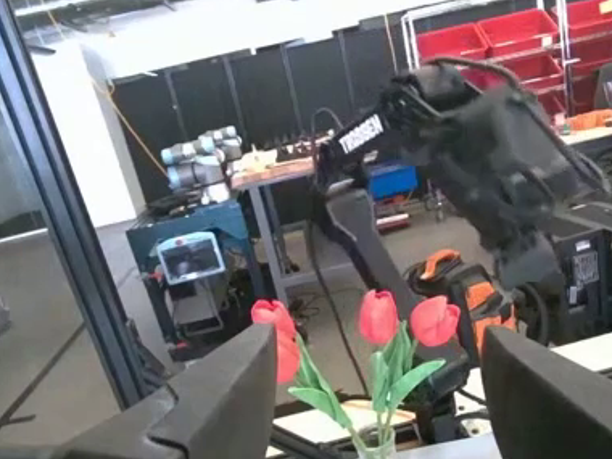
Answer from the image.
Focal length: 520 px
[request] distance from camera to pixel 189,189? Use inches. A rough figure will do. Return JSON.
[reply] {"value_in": 103}
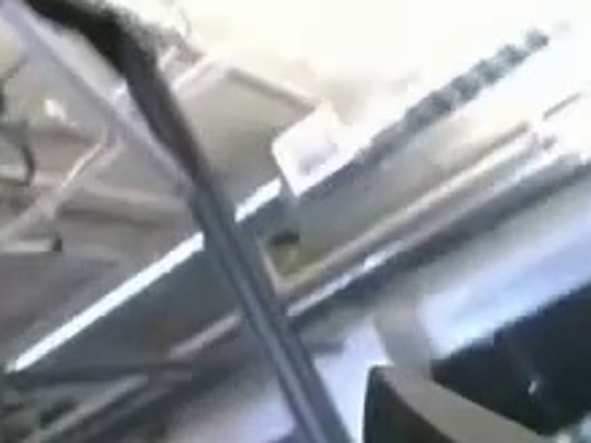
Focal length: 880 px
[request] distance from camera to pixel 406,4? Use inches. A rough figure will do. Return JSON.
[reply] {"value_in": 150}
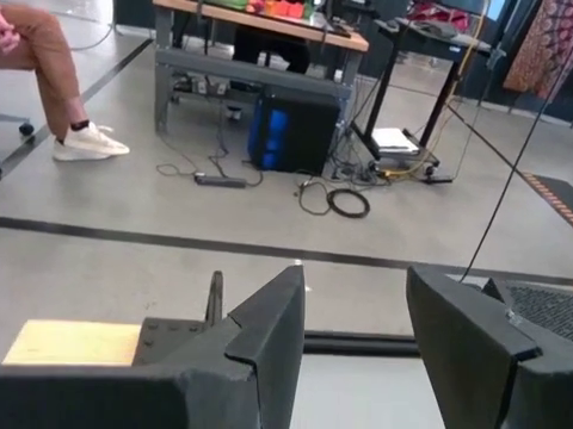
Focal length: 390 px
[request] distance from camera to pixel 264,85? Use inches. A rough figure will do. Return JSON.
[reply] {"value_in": 92}
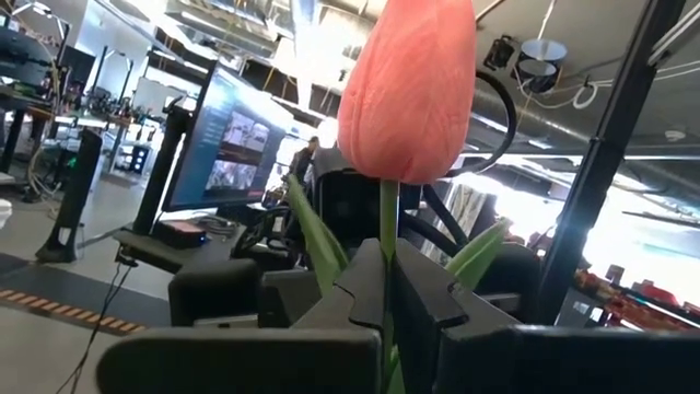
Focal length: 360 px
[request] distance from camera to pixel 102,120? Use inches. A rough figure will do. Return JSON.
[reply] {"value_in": 170}
